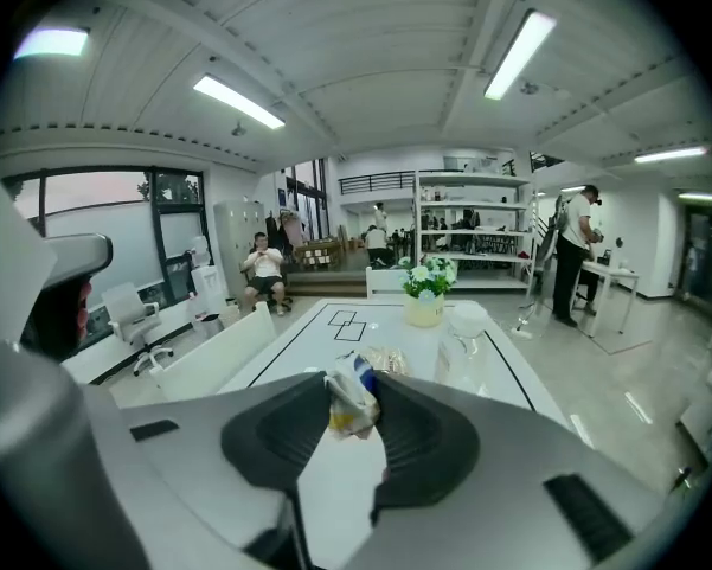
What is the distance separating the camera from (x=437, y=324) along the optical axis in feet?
1.504

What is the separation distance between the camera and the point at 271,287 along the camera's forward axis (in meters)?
2.388

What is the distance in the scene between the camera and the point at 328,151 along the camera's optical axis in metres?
2.883

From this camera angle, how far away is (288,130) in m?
2.285

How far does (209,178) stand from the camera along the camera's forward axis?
2.298m

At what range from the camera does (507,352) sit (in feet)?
1.009

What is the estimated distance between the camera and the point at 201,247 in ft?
6.702

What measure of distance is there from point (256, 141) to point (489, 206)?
3.981 meters

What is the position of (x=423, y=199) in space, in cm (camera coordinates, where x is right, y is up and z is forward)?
(100.1, 126.8, 242.2)

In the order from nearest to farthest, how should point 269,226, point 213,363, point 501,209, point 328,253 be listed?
point 213,363
point 501,209
point 269,226
point 328,253

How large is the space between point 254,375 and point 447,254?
9.594ft

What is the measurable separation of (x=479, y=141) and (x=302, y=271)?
14.525 feet

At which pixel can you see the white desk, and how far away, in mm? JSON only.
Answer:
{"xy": [316, 351], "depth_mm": 394}

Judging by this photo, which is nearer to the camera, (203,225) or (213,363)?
(213,363)

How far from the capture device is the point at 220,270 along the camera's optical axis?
2707mm

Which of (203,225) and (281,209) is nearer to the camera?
(203,225)

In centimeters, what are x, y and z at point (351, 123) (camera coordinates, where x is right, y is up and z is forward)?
(-7.0, 263.1, 233.8)

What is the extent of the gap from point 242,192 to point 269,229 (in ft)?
3.207
